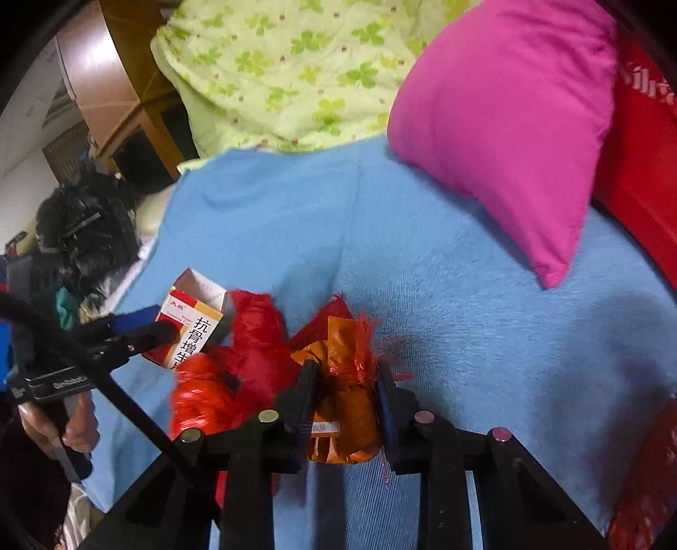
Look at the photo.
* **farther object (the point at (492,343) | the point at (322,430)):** The point at (492,343).
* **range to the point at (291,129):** 0.609 metres.
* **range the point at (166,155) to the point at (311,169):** 0.718 metres.
